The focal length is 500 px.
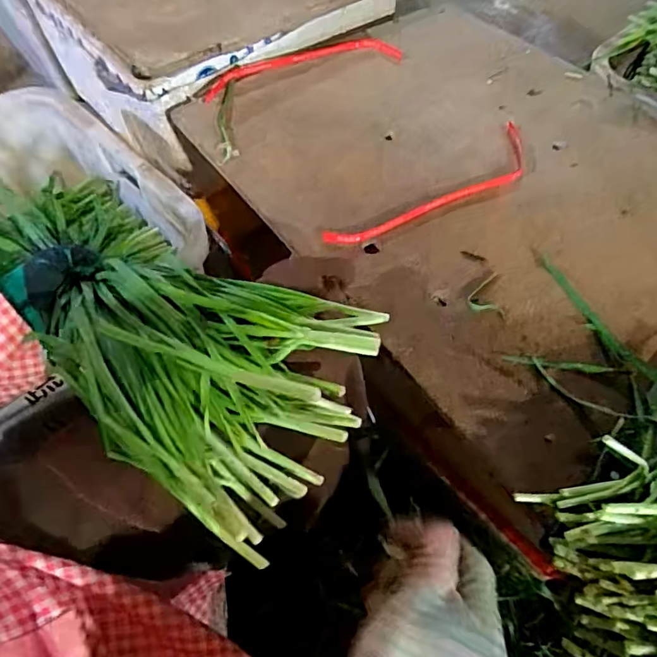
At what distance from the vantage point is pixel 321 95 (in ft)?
2.313

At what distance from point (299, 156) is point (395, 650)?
54.3cm

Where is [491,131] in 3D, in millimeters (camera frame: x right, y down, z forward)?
(210, -255, 648)

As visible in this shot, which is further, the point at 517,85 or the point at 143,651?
the point at 517,85

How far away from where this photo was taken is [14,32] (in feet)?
3.814

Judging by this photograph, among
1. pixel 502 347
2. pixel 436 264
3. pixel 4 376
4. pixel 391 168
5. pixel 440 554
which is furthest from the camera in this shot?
pixel 391 168

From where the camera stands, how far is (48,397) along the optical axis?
0.557 meters

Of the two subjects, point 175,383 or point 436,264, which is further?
point 436,264

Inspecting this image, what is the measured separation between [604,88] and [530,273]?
0.365 m

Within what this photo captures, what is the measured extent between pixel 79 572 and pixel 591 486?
370mm

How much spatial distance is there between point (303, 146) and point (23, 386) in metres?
0.427

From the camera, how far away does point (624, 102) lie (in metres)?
0.676

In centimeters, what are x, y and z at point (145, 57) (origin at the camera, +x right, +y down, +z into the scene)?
(-23.7, -35.2, 65.2)

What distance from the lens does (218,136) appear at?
2.117 ft

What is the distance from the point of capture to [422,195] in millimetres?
587

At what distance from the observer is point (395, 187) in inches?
23.49

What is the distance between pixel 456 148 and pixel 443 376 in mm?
328

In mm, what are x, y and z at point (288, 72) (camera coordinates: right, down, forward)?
(-59, -375, 735)

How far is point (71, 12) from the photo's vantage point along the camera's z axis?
0.743 m

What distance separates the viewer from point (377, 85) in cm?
72.1

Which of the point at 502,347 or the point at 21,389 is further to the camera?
the point at 502,347

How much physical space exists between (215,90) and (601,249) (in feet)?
1.811

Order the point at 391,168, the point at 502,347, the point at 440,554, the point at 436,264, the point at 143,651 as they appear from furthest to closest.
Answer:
1. the point at 391,168
2. the point at 436,264
3. the point at 502,347
4. the point at 143,651
5. the point at 440,554
